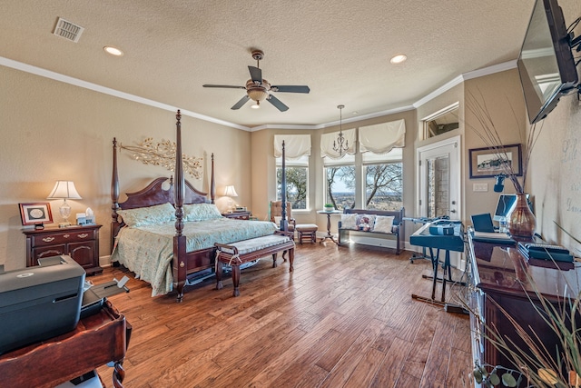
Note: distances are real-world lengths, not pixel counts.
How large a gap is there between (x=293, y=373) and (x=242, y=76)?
3.58 metres

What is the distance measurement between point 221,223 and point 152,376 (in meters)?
2.72

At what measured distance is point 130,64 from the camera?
3.27 m

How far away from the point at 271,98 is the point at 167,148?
9.17 ft

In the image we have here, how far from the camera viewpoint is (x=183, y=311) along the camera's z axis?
2.60 meters

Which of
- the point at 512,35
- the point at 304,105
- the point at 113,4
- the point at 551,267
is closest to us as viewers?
the point at 551,267

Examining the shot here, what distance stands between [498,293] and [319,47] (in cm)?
289

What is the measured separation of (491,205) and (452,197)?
0.56 metres

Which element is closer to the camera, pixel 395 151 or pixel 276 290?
pixel 276 290

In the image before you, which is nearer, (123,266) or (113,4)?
(113,4)

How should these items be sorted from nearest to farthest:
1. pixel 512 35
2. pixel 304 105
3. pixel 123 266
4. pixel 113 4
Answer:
pixel 113 4 → pixel 512 35 → pixel 123 266 → pixel 304 105

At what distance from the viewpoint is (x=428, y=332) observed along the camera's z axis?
7.22 ft

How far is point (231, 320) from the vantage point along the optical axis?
2.41 meters

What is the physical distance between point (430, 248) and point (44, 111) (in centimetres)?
542

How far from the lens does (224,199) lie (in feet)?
19.5

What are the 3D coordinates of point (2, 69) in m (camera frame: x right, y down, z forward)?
(-3.75, -1.62, 3.19)

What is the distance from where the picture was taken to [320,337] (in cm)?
214

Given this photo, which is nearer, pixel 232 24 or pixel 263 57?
pixel 232 24

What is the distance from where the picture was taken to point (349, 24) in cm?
250

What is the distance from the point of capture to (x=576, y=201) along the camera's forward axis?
4.95ft

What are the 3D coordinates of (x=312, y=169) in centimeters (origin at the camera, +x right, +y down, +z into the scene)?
(58, -64, 638)

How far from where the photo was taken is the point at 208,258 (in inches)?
126

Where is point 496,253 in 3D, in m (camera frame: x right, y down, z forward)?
(1.31, 0.38, 1.55)
